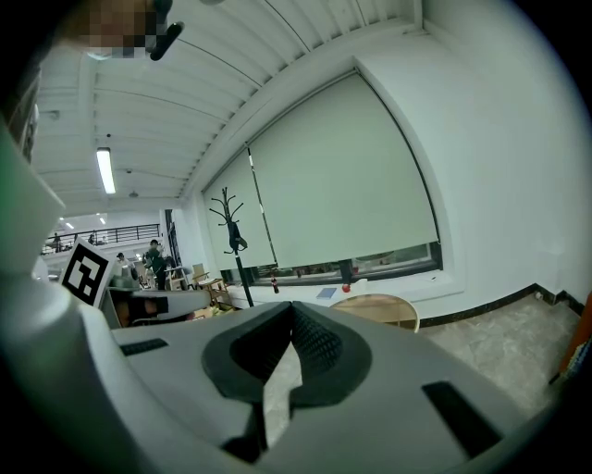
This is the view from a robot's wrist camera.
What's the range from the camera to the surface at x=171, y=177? ~7.6 feet
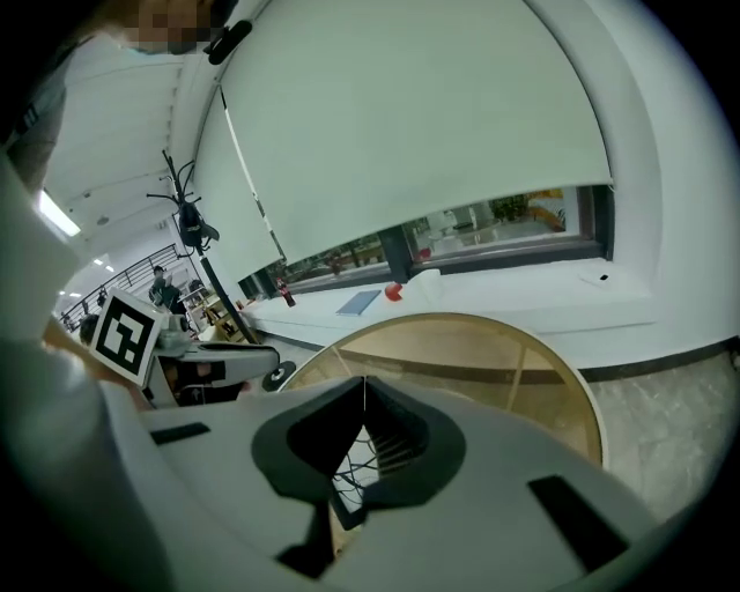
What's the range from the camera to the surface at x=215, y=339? ~5.4 feet
